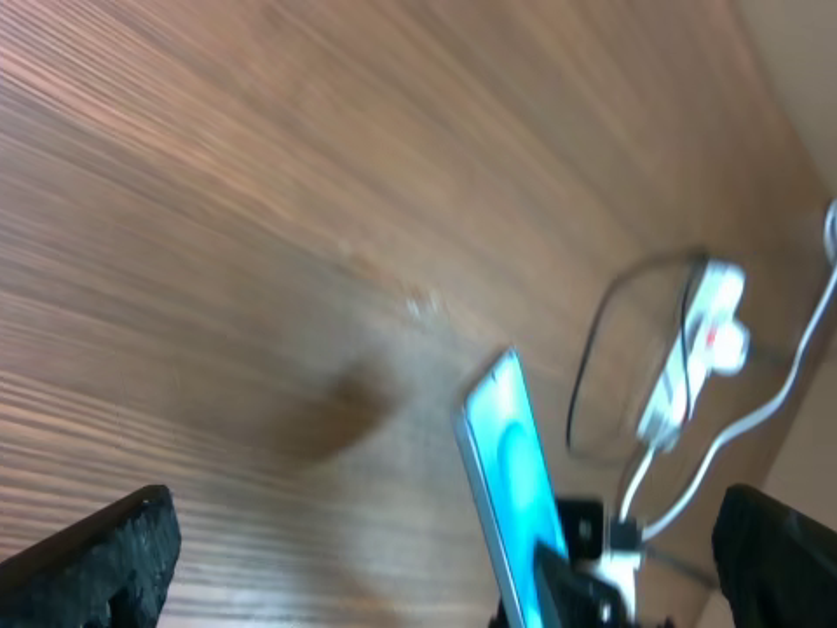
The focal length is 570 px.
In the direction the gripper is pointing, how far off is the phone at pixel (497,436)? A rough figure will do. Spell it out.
one hundred thirty-eight millimetres
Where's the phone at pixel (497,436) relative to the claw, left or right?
right
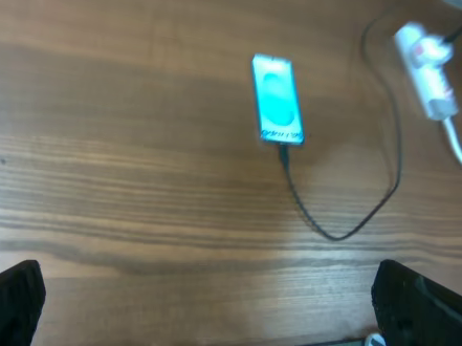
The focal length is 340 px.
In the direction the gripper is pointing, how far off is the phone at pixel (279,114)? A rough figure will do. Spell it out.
four hundred eleven millimetres
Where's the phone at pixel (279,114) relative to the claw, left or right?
right
